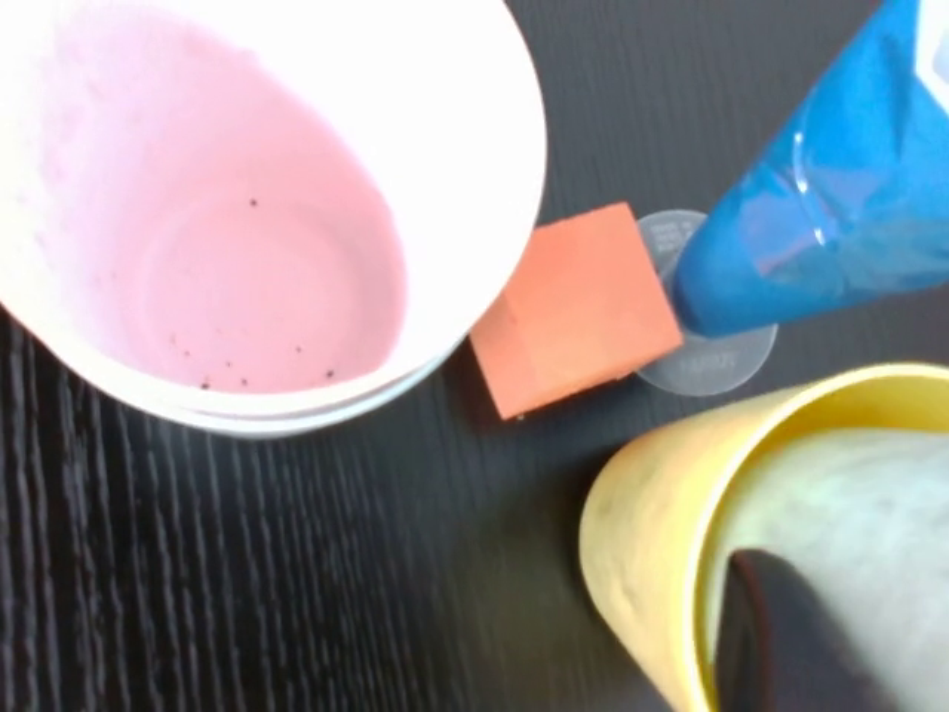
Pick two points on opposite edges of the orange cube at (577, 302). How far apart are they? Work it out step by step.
Physical size ≈ 4.4 cm
Edges: (473, 344), (654, 273)
Size in pixels = sqrt((654 - 473)^2 + (344 - 273)^2) = 194 px
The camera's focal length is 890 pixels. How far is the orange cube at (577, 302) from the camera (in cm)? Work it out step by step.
Depth = focal length * physical size / size in pixels = 890 * 4.4 / 194 = 20.2 cm
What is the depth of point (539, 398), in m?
0.19
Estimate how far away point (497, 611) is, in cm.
20.8
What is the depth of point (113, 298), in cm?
17.7
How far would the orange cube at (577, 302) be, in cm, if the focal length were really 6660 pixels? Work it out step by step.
Depth = focal length * physical size / size in pixels = 6660 * 4.4 / 194 = 151.1 cm
